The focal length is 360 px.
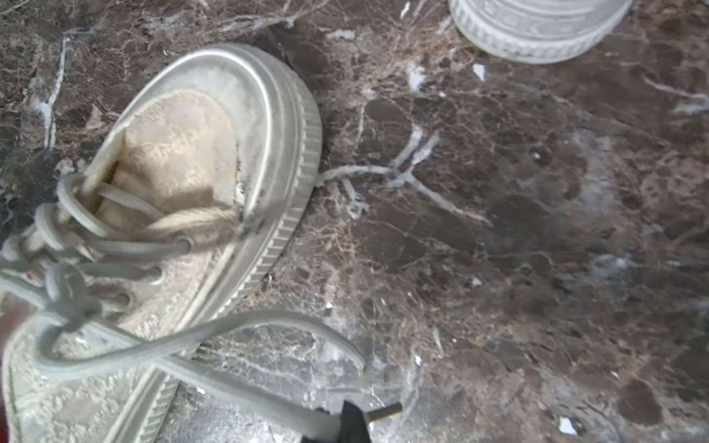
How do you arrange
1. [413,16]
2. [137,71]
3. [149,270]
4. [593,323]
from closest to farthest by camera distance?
[149,270] → [593,323] → [413,16] → [137,71]

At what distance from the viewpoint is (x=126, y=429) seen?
0.148 meters

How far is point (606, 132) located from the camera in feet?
0.565

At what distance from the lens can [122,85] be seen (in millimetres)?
216

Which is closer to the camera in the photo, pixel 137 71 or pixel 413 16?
pixel 413 16

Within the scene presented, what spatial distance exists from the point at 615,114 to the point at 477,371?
126 mm

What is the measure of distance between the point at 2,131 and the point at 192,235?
203 millimetres

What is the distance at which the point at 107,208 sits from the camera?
0.146 metres

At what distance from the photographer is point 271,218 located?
160 mm

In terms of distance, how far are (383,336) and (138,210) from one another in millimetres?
126

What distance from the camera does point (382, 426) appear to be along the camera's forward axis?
178 mm

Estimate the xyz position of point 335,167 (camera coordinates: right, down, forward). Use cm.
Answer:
(-1.1, -2.7, 19.1)

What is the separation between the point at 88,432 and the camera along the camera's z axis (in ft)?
0.459

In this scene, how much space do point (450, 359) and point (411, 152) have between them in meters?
0.096

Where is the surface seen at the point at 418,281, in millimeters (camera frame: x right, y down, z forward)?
(30, 27, 180)

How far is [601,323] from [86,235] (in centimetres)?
22.0

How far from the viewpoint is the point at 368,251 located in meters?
0.185

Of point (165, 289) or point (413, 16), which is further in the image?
point (413, 16)

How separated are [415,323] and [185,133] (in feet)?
0.444

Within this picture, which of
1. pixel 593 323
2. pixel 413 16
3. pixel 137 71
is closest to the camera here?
pixel 593 323

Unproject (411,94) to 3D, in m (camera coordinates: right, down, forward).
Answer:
(0.028, -0.061, 0.187)

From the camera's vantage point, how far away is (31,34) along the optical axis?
23.0cm

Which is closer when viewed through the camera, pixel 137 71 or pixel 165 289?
pixel 165 289
